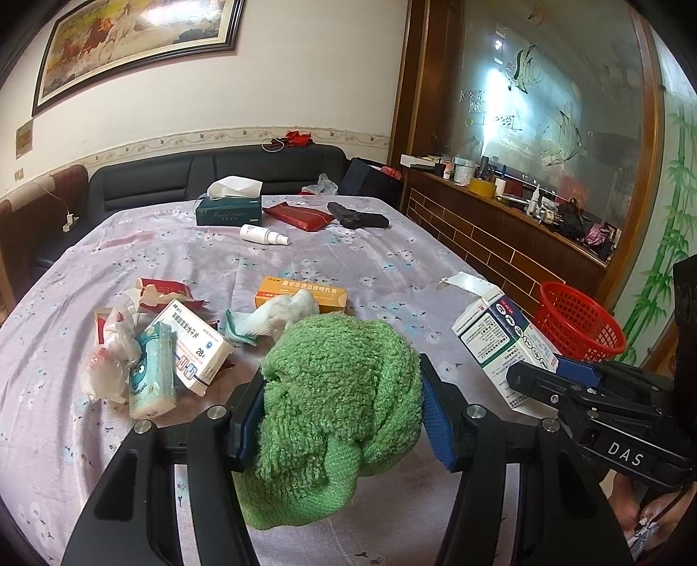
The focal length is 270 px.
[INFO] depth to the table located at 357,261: 445 millimetres
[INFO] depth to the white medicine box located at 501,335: 149 millimetres
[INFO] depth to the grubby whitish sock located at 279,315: 241 millimetres
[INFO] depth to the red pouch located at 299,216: 572 millimetres
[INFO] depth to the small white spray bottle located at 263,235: 456 millimetres
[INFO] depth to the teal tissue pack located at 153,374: 161 millimetres
